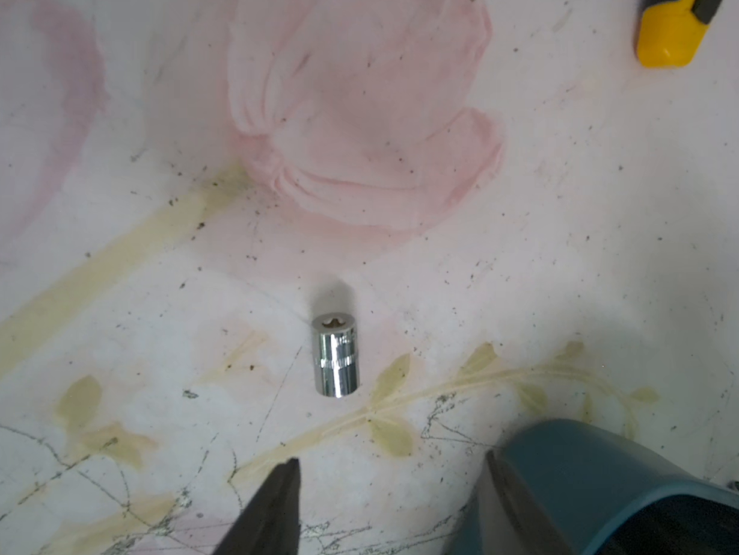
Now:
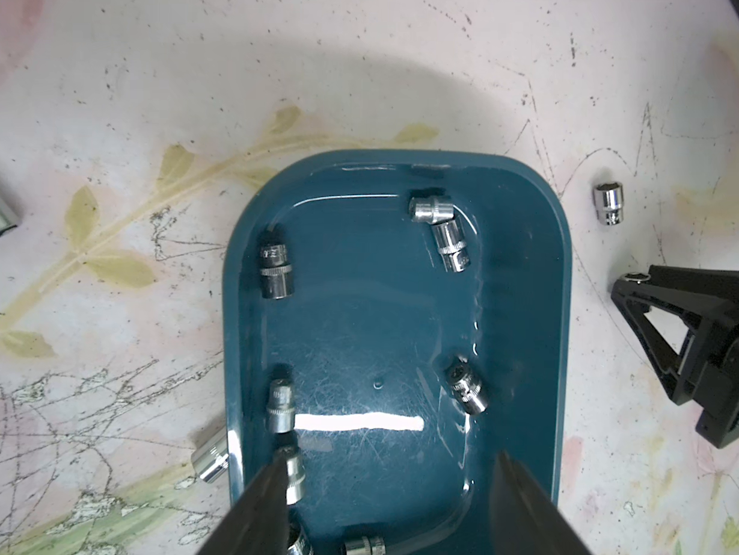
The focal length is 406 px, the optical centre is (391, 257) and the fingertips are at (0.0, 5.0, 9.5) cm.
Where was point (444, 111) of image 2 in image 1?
[670, 383]
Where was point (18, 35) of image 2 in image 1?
[437, 210]
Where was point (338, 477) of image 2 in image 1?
out of view
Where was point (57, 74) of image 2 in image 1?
[443, 253]
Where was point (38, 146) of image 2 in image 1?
[396, 307]
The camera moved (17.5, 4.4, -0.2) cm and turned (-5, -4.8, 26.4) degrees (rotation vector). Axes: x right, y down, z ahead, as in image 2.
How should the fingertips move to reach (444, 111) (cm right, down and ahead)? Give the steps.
In image 1: (670, 383)
Lens distortion: small
Without the rotation = (670, 383) rotated by (5, 4.8, -26.4) degrees = (741, 202)
Shift in x = 741 − 444 = 297 px
Pixels from centre = 741 − 391 = 350 px
Depth = (focal length × move right − pixels from centre × move ahead) ÷ shift = (406 × 17.5 − 350 × (-0.2)) ÷ 297 = (7105 − (-70)) ÷ 297 = 7175 ÷ 297 = 24.2 cm
Right of the camera ≈ 3.1 cm
Down from the camera ≈ -8.1 cm
Offset = (right, down, depth) − fingertips = (3.1, -8.1, 24.2) − (0.0, 5.0, 9.5) = (3.1, -13.1, 14.7) cm
Is that point where the fingertips would close? no
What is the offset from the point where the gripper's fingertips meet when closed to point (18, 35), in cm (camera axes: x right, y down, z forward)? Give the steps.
In image 1: (437, 210)
Lens distortion: small
Without the rotation = (437, 210) rotated by (5, 4.8, -26.4) degrees = (437, 150)
Shift in x = 437 − 18 = 419 px
Pixels from centre = 437 − 391 = 46 px
Depth = (focal length × move right − pixels from centre × move ahead) ÷ shift = (406 × 17.5 − 46 × (-0.2)) ÷ 419 = (7105 − (-9.2)) ÷ 419 = 7114.2 ÷ 419 = 17.0 cm
Right of the camera ≈ -15.7 cm
Down from the camera ≈ -8.7 cm
Offset = (right, down, depth) − fingertips = (-15.7, -8.7, 17.0) − (0.0, 5.0, 9.5) = (-15.7, -13.7, 7.5) cm
Is that point where the fingertips would close? no
